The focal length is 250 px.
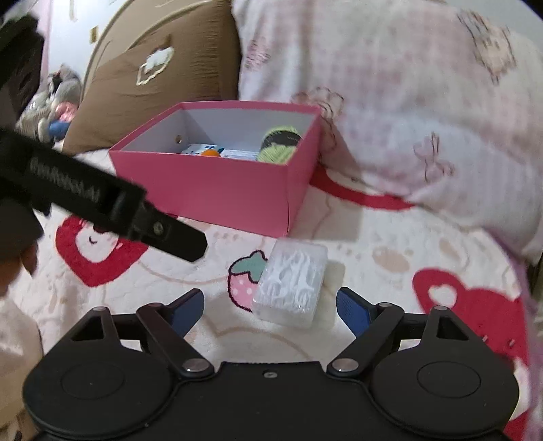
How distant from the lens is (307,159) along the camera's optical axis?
0.337 meters

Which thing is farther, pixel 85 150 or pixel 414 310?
pixel 85 150

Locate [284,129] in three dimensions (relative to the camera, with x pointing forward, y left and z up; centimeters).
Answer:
(38.2, -2.3, 16.9)

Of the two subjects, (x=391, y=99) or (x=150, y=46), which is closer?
(x=391, y=99)

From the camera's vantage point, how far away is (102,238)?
0.333 m

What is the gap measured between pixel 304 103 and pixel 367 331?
1.354 feet

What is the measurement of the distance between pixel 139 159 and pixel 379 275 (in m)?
0.337

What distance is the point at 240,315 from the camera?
0.806 ft

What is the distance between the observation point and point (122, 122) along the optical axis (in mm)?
531

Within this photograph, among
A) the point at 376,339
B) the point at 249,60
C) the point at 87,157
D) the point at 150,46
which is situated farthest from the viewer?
the point at 87,157

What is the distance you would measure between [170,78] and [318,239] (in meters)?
0.480

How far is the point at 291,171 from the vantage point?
0.262 metres

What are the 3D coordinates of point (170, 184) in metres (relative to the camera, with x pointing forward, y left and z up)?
(0.317, 0.133, 0.068)

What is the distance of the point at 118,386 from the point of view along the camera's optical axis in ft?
0.144

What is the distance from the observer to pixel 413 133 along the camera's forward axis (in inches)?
12.40

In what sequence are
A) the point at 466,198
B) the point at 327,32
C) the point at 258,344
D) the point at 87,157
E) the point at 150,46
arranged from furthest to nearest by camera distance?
1. the point at 87,157
2. the point at 150,46
3. the point at 327,32
4. the point at 466,198
5. the point at 258,344

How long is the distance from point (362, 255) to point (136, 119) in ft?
1.928

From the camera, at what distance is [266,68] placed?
0.397 metres

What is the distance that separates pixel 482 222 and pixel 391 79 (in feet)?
0.847

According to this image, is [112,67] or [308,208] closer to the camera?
[308,208]

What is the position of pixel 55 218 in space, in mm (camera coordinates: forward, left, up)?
(376, 436, 34)

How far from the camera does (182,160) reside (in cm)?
27.8

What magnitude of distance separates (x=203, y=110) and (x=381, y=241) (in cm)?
39.5
